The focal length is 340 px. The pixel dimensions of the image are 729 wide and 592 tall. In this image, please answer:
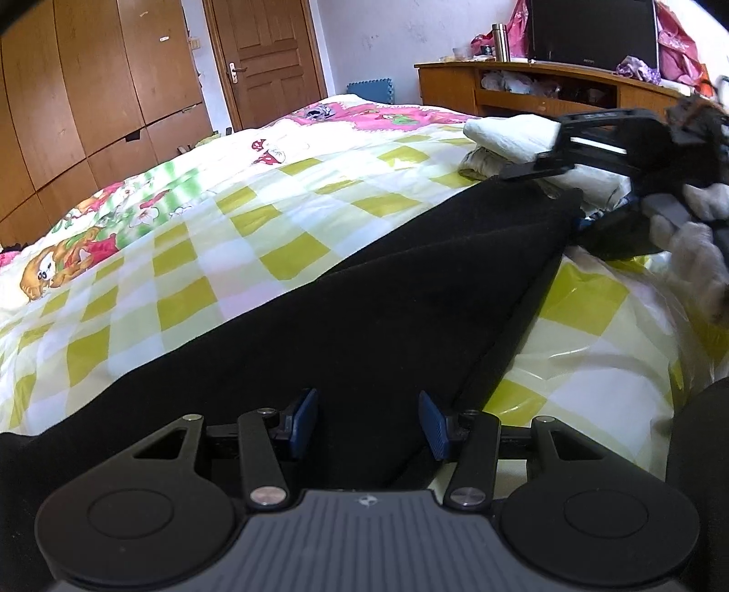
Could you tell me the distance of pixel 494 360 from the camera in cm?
15.8

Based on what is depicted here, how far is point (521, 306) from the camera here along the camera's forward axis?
18.1 centimetres

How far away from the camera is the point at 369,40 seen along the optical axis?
177.3cm

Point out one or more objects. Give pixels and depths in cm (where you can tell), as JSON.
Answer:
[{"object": "green-checked bedspread", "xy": [191, 254], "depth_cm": 33.3}, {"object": "wooden wardrobe", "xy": [68, 100]}, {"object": "door", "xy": [269, 59], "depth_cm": 199.5}, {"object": "TV cabinet", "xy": [546, 91], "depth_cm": 92.3}]

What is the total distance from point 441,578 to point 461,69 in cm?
148.7

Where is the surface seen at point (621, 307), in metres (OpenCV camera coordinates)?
(0.162, -0.005, 0.176)

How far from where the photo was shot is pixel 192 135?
1.659m

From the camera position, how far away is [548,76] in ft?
2.957

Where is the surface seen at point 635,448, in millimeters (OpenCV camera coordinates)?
(121, 61, 112)

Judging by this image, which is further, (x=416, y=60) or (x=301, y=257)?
(x=416, y=60)

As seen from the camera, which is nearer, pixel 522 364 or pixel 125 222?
pixel 522 364

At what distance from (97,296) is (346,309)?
341mm

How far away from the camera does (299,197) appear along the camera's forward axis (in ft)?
1.295

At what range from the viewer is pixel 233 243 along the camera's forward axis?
33.6cm

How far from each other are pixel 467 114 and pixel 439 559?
142.5 cm

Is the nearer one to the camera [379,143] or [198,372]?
[198,372]

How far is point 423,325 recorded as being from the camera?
168 millimetres

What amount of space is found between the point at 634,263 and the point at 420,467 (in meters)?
0.231
